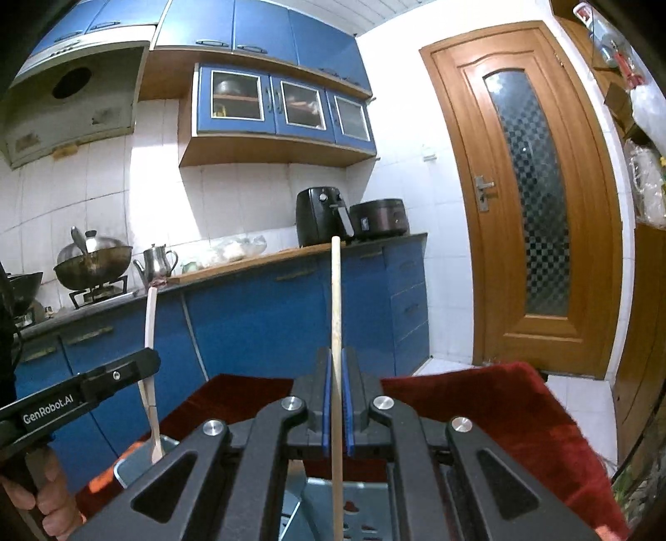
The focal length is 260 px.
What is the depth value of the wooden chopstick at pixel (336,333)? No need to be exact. 13 cm
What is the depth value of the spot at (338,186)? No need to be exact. 162 cm
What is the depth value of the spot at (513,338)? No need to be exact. 110 cm
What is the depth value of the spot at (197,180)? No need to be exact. 102 cm
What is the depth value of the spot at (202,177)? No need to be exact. 103 cm
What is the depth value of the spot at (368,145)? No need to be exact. 137 cm
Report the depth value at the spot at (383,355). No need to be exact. 118 cm
